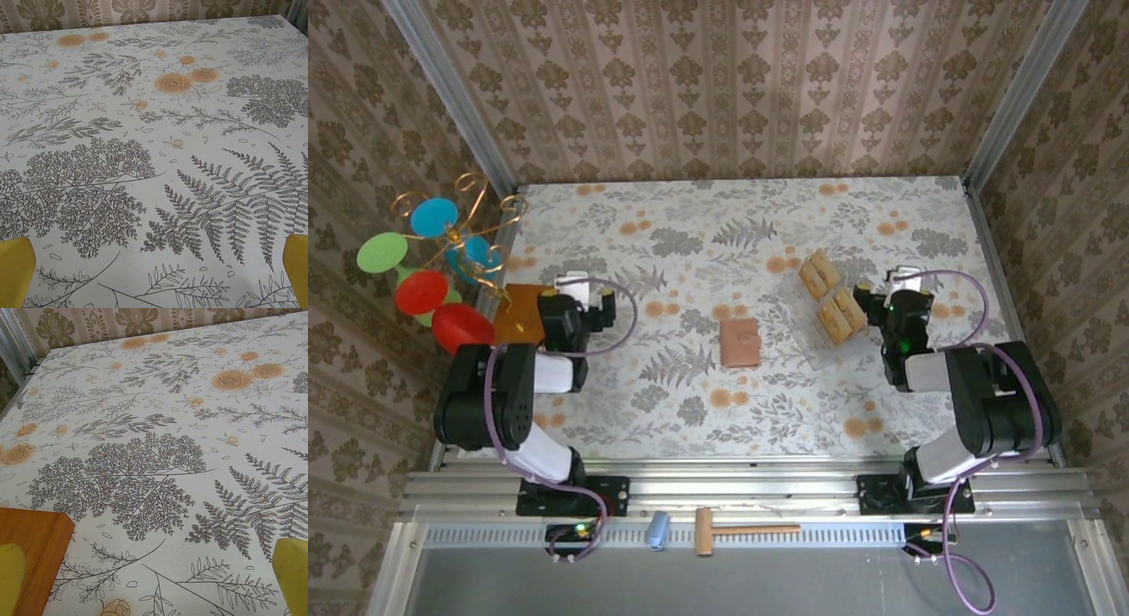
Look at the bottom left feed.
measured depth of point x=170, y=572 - 15.6cm.
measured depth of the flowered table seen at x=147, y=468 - 21.4cm.
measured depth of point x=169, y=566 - 15.8cm.
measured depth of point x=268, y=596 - 14.0cm.
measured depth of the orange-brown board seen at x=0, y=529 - 17.4cm.
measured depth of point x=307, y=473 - 18.7cm.
